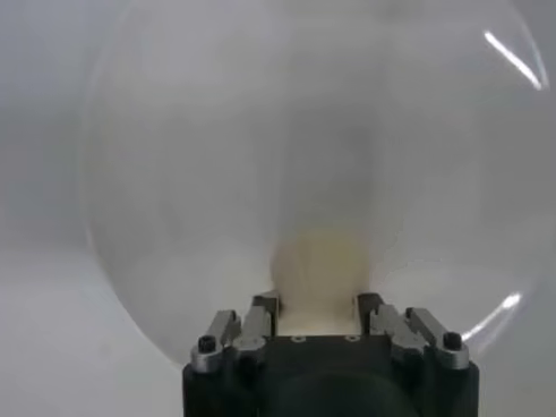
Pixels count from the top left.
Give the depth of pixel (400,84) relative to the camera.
9.7 in
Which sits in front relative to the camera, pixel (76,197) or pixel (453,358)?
Pixel (453,358)
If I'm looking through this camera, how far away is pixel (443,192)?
10.0 in
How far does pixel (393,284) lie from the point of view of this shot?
10.2 in
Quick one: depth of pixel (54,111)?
9.4 in
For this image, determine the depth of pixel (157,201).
9.6 in
